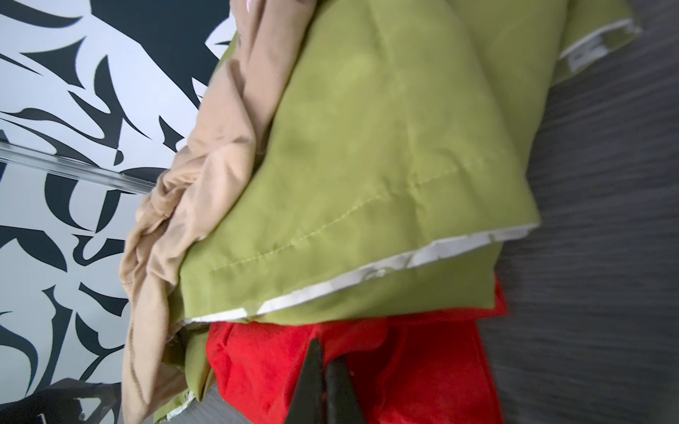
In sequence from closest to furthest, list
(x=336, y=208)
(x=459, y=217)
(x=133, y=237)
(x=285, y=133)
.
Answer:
(x=459, y=217) < (x=336, y=208) < (x=285, y=133) < (x=133, y=237)

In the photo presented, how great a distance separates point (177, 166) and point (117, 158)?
56.9cm

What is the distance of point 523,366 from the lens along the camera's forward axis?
86 mm

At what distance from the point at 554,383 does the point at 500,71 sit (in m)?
0.098

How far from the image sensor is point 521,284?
0.298ft

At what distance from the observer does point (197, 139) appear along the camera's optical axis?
0.510 ft

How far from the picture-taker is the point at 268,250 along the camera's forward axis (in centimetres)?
9.8

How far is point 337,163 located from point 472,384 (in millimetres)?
93

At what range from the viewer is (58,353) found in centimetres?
53.3

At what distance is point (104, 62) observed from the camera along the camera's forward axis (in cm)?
32.7

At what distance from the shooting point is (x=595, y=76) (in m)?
0.087

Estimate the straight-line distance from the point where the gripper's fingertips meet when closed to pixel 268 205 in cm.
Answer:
5.9

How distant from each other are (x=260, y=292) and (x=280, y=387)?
2.21 inches

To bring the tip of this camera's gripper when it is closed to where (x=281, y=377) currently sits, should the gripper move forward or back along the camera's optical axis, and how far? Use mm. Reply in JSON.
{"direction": "forward", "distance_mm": 22}

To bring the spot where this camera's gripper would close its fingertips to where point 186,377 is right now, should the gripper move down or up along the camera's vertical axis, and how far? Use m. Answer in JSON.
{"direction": "down", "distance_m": 0.066}

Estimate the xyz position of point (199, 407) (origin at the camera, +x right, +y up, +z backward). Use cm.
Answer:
(-13.8, -19.8, -25.9)

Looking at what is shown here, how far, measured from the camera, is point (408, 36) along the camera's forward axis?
82 mm

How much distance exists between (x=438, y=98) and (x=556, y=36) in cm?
4.3

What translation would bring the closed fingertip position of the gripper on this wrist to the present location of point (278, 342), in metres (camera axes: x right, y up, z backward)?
(-0.022, -0.009, -0.024)

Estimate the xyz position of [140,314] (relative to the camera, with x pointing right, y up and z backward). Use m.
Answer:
(-0.114, -0.058, -0.146)

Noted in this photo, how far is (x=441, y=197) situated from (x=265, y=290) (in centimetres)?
7.0

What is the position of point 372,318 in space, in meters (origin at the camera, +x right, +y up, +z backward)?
(0.018, -0.038, -0.092)

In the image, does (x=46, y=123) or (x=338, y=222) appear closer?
(x=338, y=222)

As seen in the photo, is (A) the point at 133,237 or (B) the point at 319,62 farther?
(A) the point at 133,237

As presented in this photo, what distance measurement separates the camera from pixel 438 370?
92 millimetres

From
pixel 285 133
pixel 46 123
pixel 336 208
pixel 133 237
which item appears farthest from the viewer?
pixel 46 123
